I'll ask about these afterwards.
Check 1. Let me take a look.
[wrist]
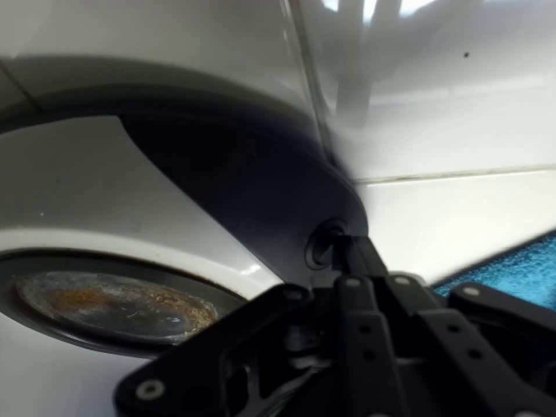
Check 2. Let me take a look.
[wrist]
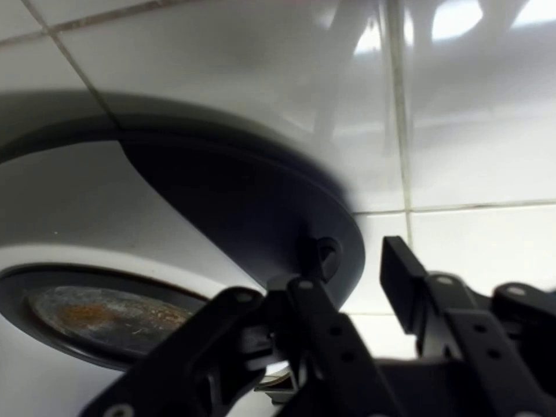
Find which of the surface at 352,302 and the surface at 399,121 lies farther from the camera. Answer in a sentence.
Given the surface at 352,302 and the surface at 399,121, the farther one from the lens is the surface at 352,302.
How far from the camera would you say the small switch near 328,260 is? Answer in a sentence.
The range from the camera to the small switch near 328,260 is 17.5 cm.
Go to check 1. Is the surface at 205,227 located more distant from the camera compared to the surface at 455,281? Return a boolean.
False
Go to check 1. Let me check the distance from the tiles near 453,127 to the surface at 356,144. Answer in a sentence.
Going straight from the tiles near 453,127 to the surface at 356,144 covers 3.6 cm.
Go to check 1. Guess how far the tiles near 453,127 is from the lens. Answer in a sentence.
In camera coordinates, the tiles near 453,127 have a depth of 16.0 cm.
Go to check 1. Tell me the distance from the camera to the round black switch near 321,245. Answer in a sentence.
The estimated depth of the round black switch near 321,245 from the camera is 17.1 cm.
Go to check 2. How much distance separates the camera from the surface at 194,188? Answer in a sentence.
The distance between the lens and the surface at 194,188 is 16.3 cm.
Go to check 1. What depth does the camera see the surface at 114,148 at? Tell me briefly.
The surface at 114,148 is at a depth of 15.1 cm.
